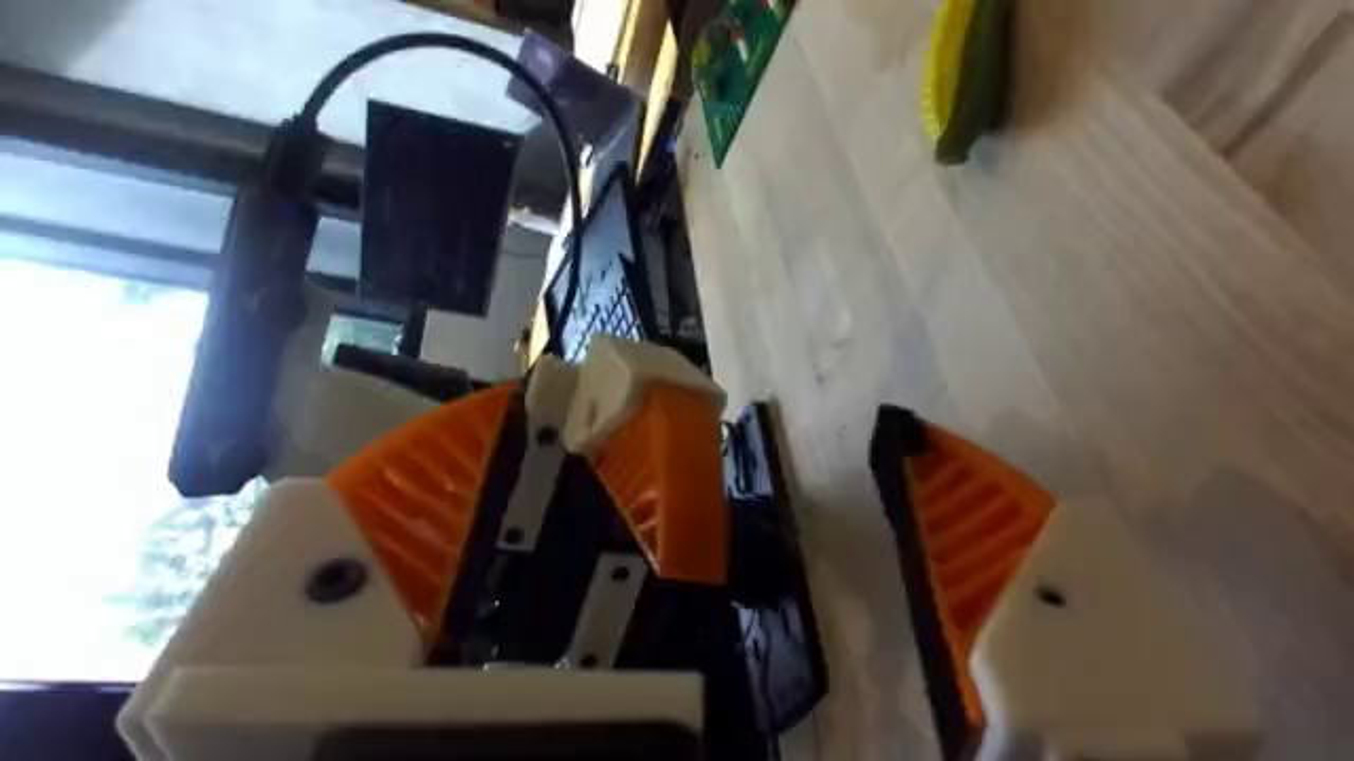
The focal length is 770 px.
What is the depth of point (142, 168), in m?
2.788
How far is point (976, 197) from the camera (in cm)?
35.2
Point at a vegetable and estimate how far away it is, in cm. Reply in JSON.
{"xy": [963, 75], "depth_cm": 33.3}
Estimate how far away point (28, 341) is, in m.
2.877
